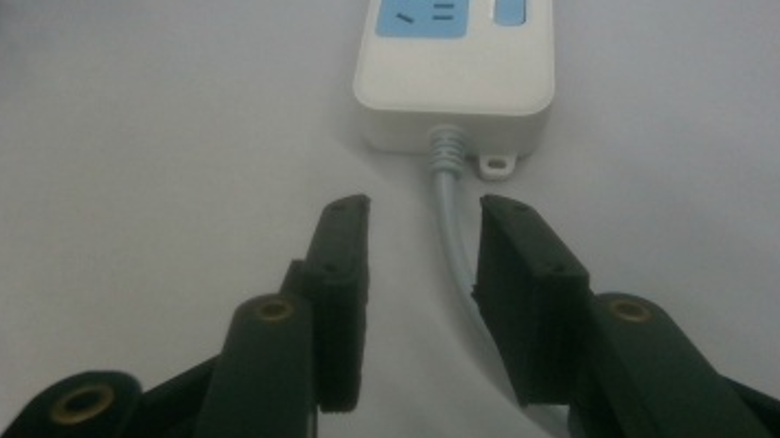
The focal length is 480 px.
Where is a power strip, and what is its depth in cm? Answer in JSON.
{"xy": [456, 60], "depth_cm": 17.2}
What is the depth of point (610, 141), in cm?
18.3
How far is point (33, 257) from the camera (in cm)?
18.7
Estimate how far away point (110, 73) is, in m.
0.228
